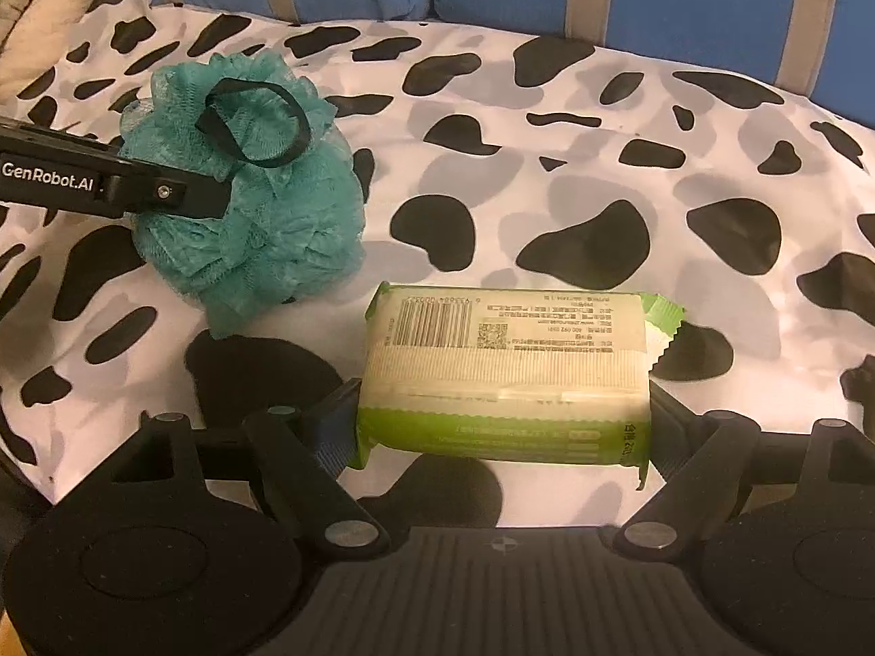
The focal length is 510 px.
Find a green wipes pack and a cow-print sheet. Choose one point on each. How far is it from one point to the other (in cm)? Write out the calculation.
Green wipes pack: pixel (470, 372), depth: about 12.5 cm
Cow-print sheet: pixel (859, 274), depth: about 27.2 cm
Offset in the image plane: about 23.9 cm
Depth offset = 27.2 - 12.5 = 14.7 cm
Total distance = sqrt(offset in the image plane^2 + depth offset^2) = sqrt(23.9^2 + 14.7^2) = 28.1 cm
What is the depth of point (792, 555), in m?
0.048
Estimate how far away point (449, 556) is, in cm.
5.3
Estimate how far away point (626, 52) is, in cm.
47.7
